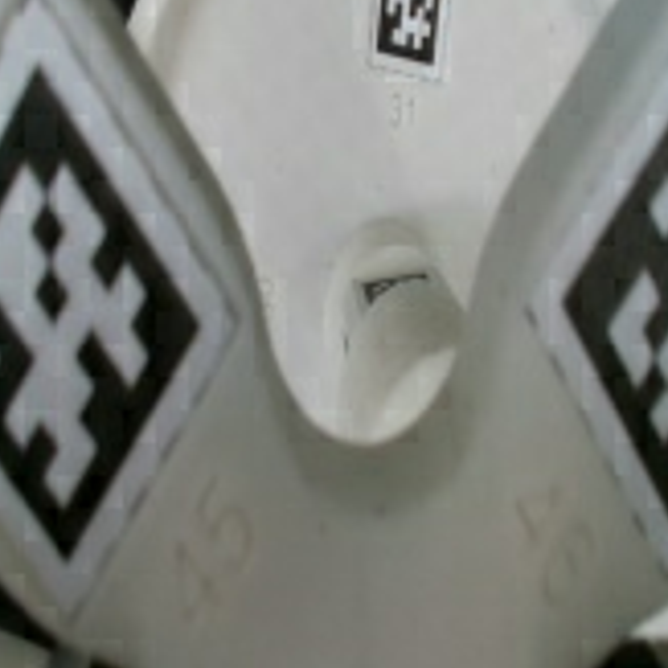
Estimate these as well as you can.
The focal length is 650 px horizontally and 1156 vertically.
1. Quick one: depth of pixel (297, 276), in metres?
0.22 m.
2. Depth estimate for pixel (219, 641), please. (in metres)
The depth is 0.07 m.
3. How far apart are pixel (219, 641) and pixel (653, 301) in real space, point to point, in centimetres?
Approximately 5 cm.
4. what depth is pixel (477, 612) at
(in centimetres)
Depth: 7 cm.
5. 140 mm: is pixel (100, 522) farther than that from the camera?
No
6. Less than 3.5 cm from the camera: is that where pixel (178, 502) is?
No
